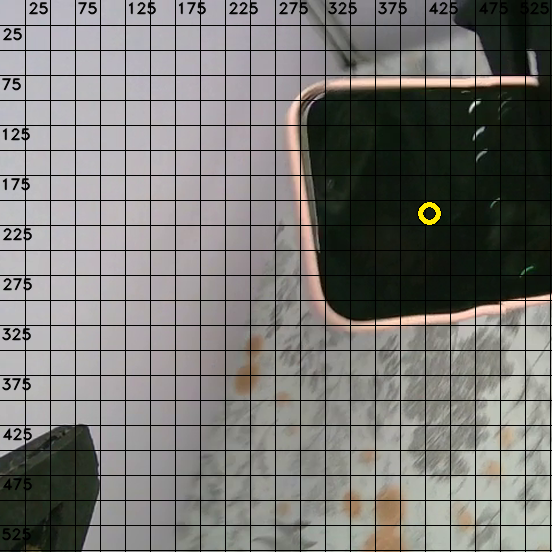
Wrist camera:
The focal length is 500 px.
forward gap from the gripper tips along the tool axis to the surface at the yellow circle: 75 millimeters.
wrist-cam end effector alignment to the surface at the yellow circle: Right by 31 millimeters, up by 24 millimeters.
